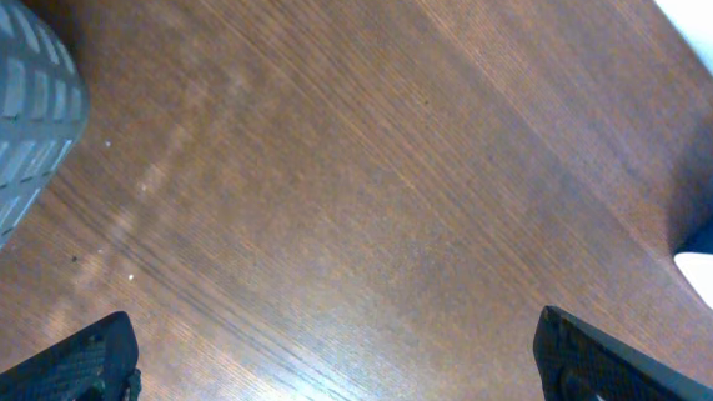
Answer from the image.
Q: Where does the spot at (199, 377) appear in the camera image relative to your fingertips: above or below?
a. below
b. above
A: a
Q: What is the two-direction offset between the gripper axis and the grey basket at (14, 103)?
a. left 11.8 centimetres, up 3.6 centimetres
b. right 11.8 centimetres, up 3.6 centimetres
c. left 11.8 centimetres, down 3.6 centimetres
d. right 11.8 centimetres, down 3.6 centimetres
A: a
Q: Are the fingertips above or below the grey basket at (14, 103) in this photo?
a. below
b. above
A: a
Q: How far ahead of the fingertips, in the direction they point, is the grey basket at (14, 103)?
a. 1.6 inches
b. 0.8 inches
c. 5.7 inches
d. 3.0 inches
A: d
